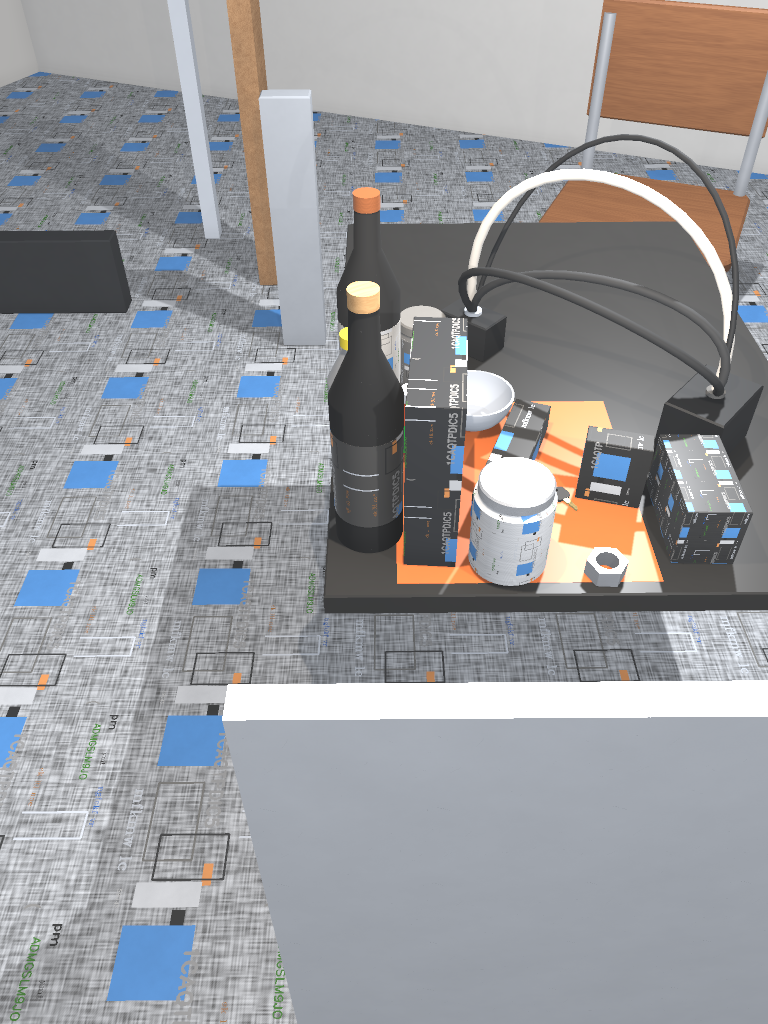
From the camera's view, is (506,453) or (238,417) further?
(238,417)

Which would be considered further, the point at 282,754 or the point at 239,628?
the point at 239,628

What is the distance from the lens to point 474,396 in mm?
1122

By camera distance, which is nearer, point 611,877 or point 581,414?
point 611,877

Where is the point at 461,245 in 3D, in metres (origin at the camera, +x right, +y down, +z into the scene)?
(0.138, -0.473, 1.483)

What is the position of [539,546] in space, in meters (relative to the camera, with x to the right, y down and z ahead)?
(0.159, 0.035, 0.853)

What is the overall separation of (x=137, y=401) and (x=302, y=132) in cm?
79.8

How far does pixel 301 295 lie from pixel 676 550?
1.633 meters

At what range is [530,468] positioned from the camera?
85.1cm

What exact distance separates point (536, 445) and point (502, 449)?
0.163 feet

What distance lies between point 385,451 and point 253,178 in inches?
74.35

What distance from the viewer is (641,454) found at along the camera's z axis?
925mm

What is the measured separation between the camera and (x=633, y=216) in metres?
1.956

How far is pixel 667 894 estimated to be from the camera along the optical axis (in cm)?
52.1

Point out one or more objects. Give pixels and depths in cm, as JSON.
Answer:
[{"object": "jar", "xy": [512, 520], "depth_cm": 82.1}]

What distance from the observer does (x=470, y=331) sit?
3.901 feet

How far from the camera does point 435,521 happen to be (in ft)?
2.838

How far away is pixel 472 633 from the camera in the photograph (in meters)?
1.637
